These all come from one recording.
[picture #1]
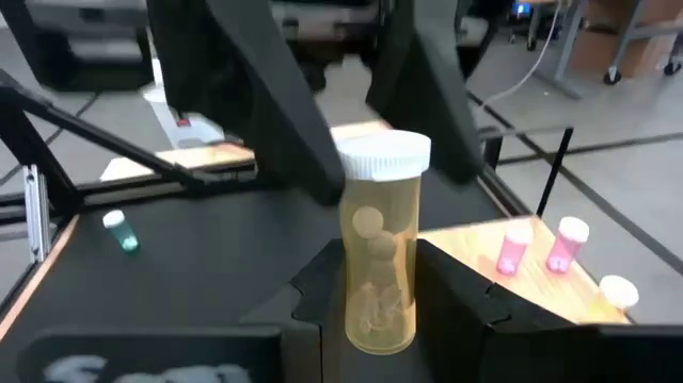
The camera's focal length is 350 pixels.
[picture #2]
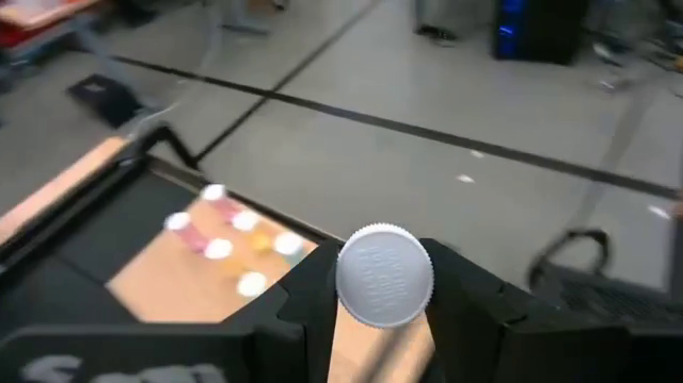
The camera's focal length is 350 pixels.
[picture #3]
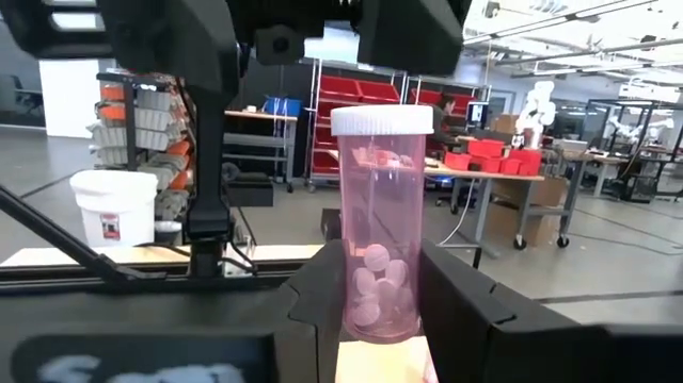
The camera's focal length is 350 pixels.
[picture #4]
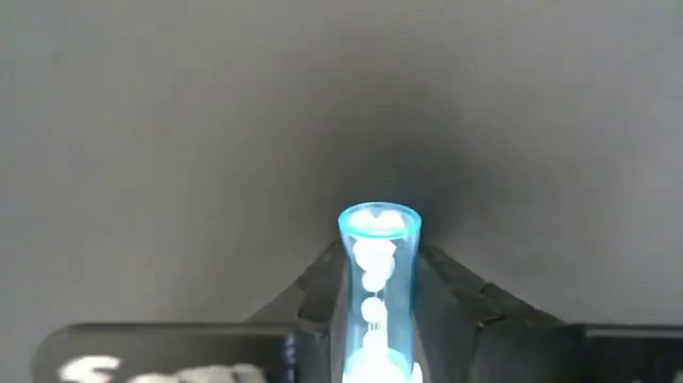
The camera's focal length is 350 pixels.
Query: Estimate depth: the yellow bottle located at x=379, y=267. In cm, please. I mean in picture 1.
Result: I'd say 9.3 cm.
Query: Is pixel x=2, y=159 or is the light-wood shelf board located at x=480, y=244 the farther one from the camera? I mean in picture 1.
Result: Farther: pixel x=2, y=159
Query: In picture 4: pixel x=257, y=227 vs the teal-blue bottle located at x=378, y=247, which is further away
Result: Probably pixel x=257, y=227.
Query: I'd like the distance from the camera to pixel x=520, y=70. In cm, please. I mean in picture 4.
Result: 9.1 cm or so.
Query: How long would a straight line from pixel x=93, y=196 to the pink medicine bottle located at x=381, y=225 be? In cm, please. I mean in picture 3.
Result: Roughly 247.3 cm in a straight line.
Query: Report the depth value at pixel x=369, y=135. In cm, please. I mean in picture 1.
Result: Roughly 9.9 cm from the viewpoint.
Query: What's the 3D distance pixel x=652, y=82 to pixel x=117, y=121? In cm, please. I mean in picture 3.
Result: Somewhere around 664.7 cm.
